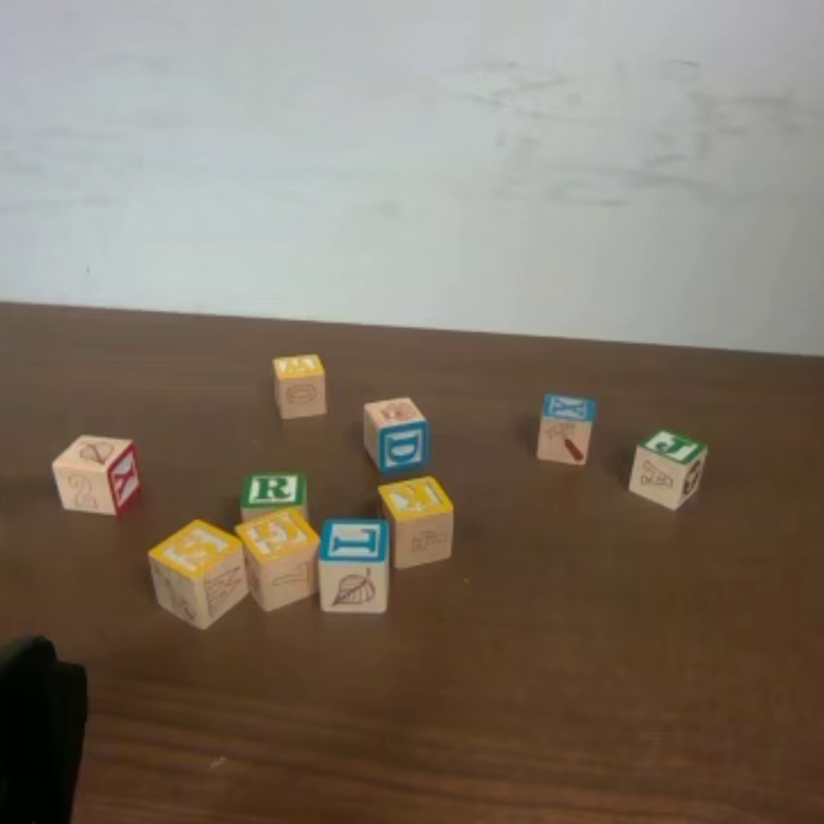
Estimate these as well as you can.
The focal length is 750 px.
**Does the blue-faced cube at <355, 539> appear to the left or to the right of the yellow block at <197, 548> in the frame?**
right

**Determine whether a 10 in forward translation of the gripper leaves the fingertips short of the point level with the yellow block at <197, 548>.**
nope

